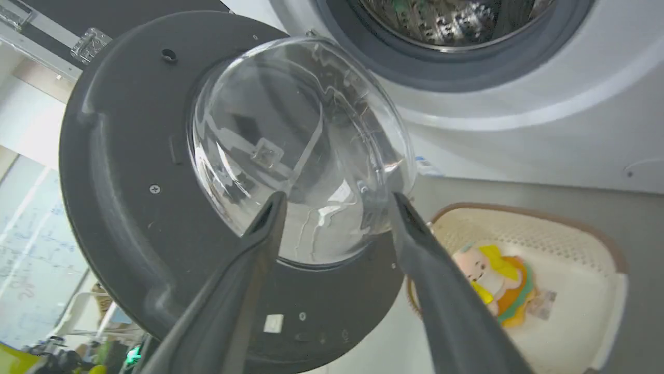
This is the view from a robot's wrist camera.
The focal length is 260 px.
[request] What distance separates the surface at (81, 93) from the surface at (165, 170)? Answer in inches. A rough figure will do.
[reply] Approximately 3 inches.
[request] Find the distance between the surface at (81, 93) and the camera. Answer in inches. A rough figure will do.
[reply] Looks like 7 inches.
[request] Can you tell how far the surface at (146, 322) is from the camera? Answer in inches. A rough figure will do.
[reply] Estimated at 7 inches.
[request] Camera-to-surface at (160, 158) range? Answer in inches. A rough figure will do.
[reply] Estimated at 8 inches.
